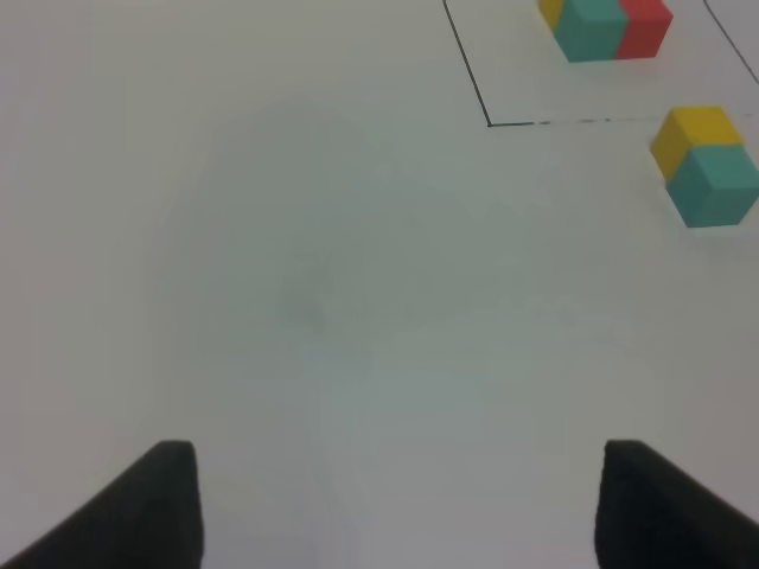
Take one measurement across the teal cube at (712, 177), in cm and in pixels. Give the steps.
Physical size ~ 5.1 cm
Edges: (710, 147), (716, 225)
Apparent size = sqrt((716 - 710)**2 + (225 - 147)**2) = 78 px
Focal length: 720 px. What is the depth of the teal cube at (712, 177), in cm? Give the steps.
Depth = focal length * physical size / apparent size = 720 * 5.1 / 78 = 47.1 cm
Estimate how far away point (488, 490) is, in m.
0.36
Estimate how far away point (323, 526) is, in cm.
34.1
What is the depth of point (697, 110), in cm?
50.0
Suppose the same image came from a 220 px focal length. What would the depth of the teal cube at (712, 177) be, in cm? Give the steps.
Depth = focal length * physical size / apparent size = 220 * 5.1 / 78 = 14.4 cm
